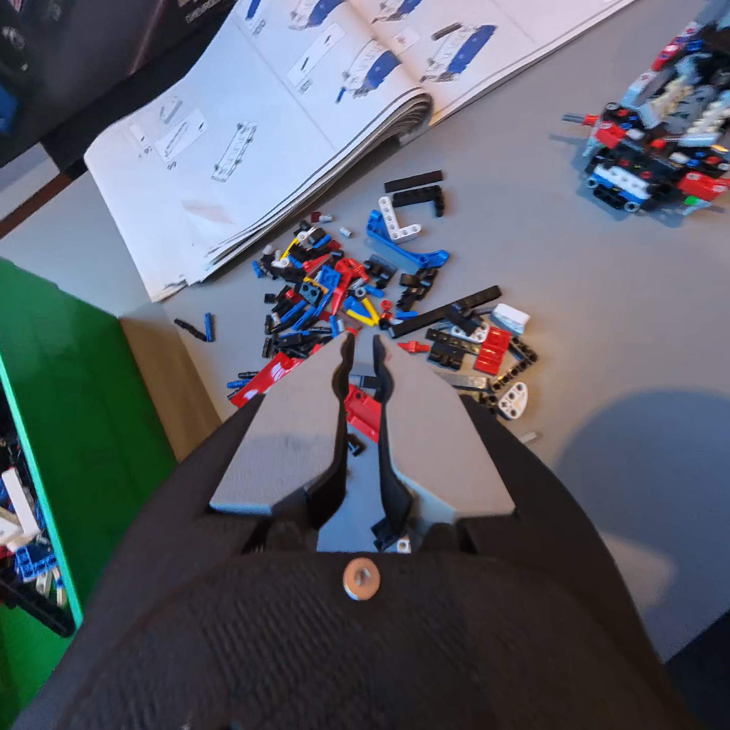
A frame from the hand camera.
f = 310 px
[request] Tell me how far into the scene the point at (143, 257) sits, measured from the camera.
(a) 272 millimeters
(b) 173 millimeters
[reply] a
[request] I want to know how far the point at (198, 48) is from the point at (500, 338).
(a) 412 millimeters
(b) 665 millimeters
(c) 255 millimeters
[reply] a
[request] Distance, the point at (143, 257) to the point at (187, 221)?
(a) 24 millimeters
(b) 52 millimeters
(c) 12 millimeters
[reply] b
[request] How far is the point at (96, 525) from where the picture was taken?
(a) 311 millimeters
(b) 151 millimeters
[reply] b
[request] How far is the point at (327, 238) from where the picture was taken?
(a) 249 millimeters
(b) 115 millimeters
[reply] a
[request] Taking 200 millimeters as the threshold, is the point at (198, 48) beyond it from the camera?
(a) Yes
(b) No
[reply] a
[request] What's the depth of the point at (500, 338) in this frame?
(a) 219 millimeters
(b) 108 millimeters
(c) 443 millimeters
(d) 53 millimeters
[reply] a
